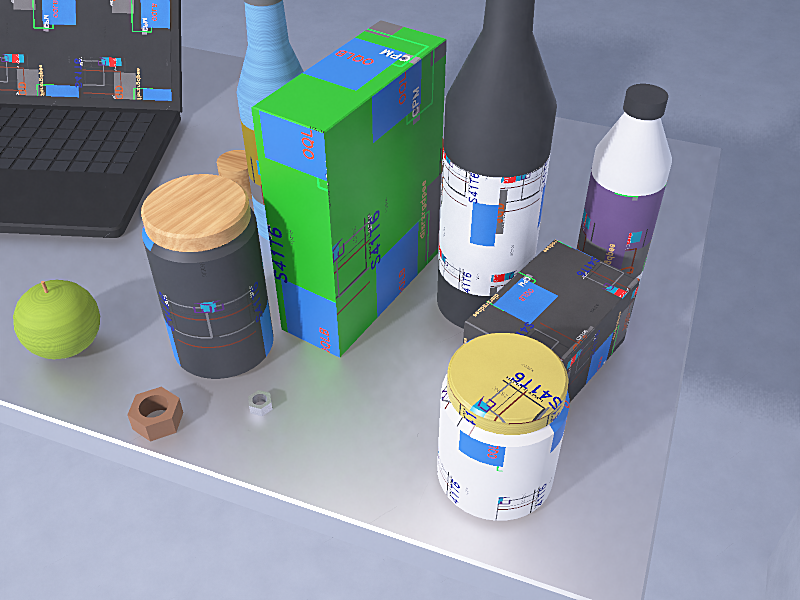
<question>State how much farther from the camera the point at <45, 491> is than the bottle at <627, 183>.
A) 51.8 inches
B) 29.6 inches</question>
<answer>B</answer>
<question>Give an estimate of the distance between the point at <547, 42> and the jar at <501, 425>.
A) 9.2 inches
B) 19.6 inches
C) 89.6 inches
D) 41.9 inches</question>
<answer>C</answer>
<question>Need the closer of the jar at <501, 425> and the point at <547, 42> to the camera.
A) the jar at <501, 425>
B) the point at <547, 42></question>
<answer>A</answer>
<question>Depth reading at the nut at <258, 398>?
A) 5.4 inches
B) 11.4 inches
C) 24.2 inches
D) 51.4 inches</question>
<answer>C</answer>
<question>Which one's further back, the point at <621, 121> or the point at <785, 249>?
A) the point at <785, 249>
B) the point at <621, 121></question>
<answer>A</answer>
